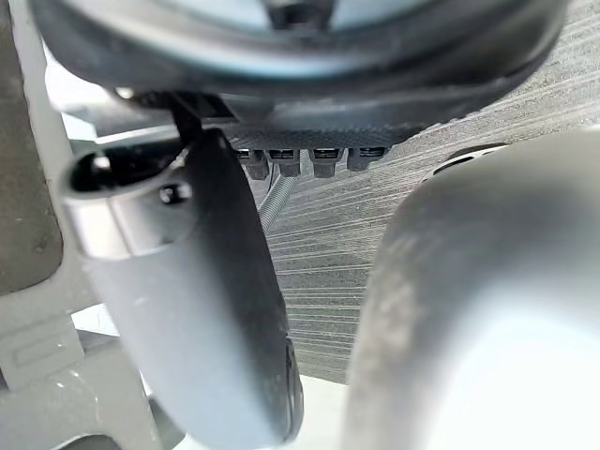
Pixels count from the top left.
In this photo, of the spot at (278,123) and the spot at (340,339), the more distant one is the spot at (340,339).
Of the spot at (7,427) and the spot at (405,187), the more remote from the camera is the spot at (405,187).
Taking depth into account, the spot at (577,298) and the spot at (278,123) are 152 millimeters apart.
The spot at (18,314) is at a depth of 180 millimeters.
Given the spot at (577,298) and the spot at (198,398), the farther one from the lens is the spot at (577,298).
